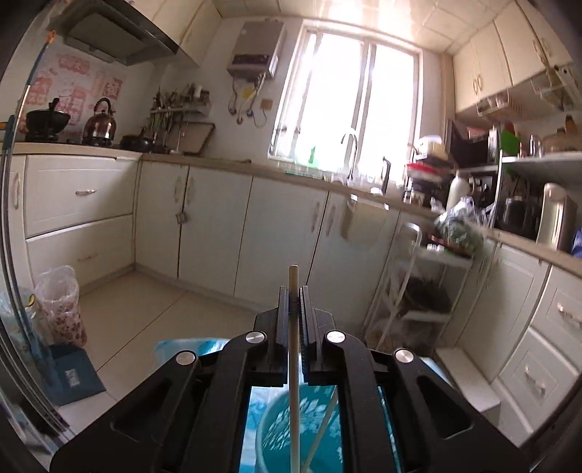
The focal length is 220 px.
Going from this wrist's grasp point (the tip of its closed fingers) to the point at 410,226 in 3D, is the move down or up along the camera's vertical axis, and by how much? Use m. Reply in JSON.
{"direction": "up", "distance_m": 0.077}

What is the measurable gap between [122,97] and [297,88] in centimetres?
145.8

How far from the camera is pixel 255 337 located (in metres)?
0.080

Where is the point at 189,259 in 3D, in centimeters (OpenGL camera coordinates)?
(-57.9, -13.3, -120.9)

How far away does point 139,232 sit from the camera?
3.971 ft

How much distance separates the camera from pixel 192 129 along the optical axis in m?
1.516

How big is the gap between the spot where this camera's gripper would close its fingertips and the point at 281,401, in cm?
9.7

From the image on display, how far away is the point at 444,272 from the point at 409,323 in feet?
1.216

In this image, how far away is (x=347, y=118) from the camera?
1.570 metres

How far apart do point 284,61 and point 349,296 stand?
181.5 centimetres

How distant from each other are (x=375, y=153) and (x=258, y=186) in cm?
105.3

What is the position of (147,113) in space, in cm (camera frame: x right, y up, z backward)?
(-122.0, 105.4, -142.7)

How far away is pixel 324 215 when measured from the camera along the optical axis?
108.1 centimetres

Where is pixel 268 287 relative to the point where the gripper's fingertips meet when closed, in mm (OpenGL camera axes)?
(-109, -239, -1063)

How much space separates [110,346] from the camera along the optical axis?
64.4 cm

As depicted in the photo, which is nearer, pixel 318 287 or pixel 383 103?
pixel 318 287

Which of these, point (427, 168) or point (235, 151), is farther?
point (235, 151)

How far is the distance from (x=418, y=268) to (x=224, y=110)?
1735mm

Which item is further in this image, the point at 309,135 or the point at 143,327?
the point at 309,135

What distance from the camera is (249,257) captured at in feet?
3.829

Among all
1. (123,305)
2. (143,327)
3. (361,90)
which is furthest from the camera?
(361,90)

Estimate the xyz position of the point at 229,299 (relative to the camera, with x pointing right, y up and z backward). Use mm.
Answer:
(-346, -364, -1241)

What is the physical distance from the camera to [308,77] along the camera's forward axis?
1519mm

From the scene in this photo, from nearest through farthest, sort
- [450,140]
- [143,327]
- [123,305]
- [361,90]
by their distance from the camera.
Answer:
[143,327]
[123,305]
[450,140]
[361,90]

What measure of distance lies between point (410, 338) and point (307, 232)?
2.513 feet

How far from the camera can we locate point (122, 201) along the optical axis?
41.32 inches

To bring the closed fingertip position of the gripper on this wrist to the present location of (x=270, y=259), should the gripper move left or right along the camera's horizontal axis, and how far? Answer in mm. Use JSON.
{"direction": "left", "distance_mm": 97}
